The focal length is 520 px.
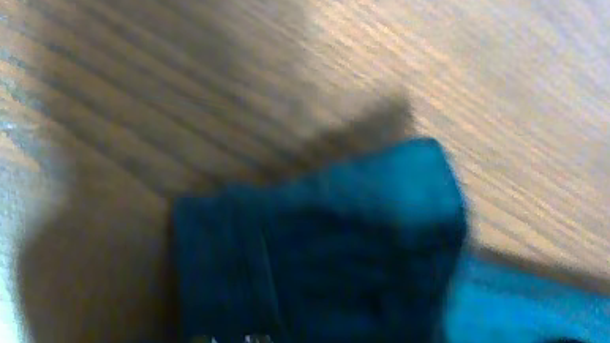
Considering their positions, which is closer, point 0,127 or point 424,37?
point 0,127

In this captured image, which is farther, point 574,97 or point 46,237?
point 574,97

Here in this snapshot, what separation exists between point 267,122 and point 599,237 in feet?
0.89

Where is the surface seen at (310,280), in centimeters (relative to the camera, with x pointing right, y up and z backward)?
(0.2, -5.2, -24.9)

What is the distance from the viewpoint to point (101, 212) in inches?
8.08

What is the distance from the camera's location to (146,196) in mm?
214

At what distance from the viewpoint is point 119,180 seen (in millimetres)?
208

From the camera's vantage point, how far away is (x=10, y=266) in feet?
0.62

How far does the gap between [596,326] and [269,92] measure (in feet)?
0.88

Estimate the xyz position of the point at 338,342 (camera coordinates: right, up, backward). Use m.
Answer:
(0.016, -0.083, -0.252)

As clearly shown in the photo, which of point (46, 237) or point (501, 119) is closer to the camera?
point (46, 237)

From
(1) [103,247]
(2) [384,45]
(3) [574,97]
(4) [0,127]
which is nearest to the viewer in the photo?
(4) [0,127]

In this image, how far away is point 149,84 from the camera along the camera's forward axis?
210 millimetres

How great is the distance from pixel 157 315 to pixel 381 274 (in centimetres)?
11.3

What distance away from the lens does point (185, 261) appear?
8.66 inches

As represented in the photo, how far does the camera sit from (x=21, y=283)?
0.626 ft

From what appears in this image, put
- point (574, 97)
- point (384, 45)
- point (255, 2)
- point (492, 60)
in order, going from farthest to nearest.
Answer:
1. point (574, 97)
2. point (492, 60)
3. point (384, 45)
4. point (255, 2)

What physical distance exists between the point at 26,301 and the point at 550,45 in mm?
323

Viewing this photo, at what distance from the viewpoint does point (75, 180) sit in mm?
198

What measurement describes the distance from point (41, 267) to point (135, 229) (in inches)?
1.60

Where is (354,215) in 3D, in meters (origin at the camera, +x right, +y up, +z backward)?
(0.024, -0.022, -0.262)

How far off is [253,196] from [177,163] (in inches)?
1.51

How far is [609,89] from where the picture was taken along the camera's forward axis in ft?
1.21
